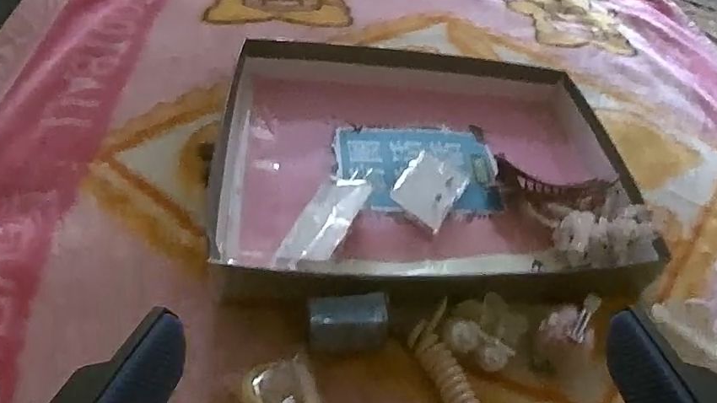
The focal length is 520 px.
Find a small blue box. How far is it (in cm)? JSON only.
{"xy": [347, 323], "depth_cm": 25.6}
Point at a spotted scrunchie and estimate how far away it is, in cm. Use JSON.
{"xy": [605, 234], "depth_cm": 31.6}
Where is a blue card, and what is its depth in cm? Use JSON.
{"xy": [365, 153], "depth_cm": 38.9}
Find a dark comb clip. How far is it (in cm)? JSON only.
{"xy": [550, 188], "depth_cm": 37.1}
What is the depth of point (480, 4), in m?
0.624
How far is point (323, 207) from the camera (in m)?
0.328
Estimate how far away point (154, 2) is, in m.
0.492
